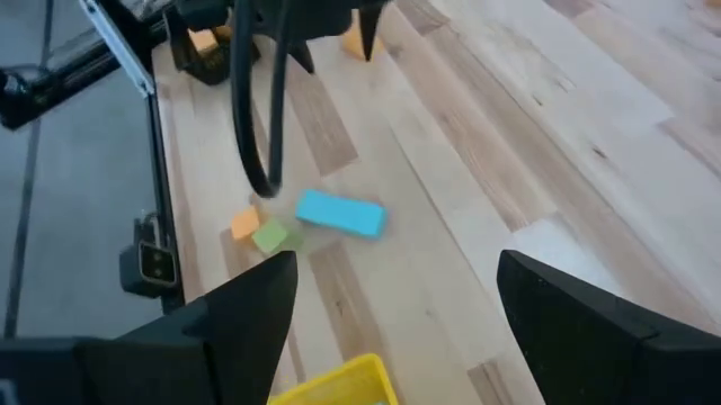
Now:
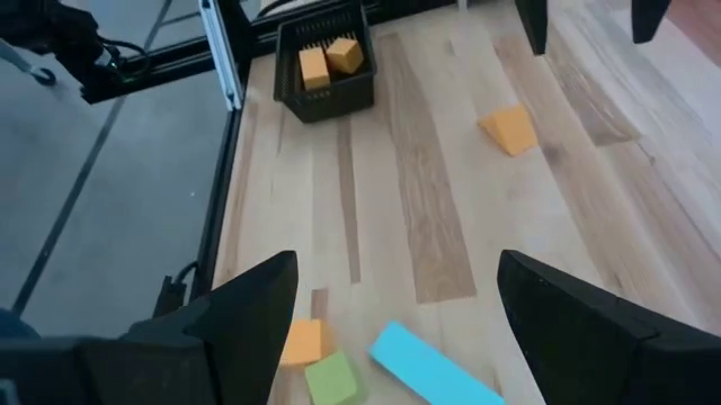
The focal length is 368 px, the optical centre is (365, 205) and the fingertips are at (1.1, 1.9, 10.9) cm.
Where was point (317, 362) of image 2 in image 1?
[258, 230]
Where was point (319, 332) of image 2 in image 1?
[255, 212]
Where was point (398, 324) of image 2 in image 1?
[311, 190]
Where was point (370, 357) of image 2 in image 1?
[298, 220]
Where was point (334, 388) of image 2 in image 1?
[273, 239]
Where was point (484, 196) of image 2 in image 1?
[354, 94]
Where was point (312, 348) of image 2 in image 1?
[253, 223]
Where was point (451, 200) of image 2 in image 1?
[331, 105]
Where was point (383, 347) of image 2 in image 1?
[305, 208]
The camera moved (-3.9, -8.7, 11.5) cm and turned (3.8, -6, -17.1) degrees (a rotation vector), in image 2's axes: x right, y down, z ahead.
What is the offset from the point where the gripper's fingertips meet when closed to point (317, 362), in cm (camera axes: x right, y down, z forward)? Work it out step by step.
Match in image 1: (258, 230)
Lens distortion: small
Corrected for the turn = (258, 230) rotated by (-3.8, 6, 17.1) degrees = (292, 227)
Parallax in y = 227 - 362 = -135 px
Pixels from centre = 227 - 205 = 22 px
Depth = (focal length * move down - pixels from centre * move ahead) / parallax = (368 * (-8.7) - 22 * 11.5) / (-135) = (-3201.6 - 253) / (-135) = -3454.6 / (-135) = 25.6 cm
Right of the camera = (x - centre x) * depth / focal length = (317 - 365) * 25.6 / 368 = -3.3 cm
Down from the camera = (y - centre y) * depth / focal length = (362 - 205) * 25.6 / 368 = 10.9 cm
Offset = (right, down, depth) - fingertips = (-3.3, 10.9, 25.6) - (1.1, 1.9, 10.9) = (-4.4, 9.0, 14.7) cm
Between the fingers? no
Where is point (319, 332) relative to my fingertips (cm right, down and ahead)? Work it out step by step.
Match in image 1: (255, 212)
Lens distortion: small
Corrected for the turn = (255, 212) rotated by (-3.8, 6, 17.1) degrees = (294, 209)
Parallax in y = 209 - 332 = -123 px
Pixels from centre = 209 - 205 = 4 px
Depth = (focal length * move down - pixels from centre * move ahead) / parallax = (368 * (-8.7) - 4 * 11.5) / (-123) = (-3201.6 - 46) / (-123) = -3247.6 / (-123) = 26.4 cm
Right of the camera = (x - centre x) * depth / focal length = (319 - 365) * 26.4 / 368 = -3.3 cm
Down from the camera = (y - centre y) * depth / focal length = (332 - 205) * 26.4 / 368 = 9.1 cm
Offset = (right, down, depth) - fingertips = (-3.3, 9.1, 26.4) - (1.1, 1.9, 10.9) = (-4.4, 7.2, 15.5) cm
Between the fingers? no
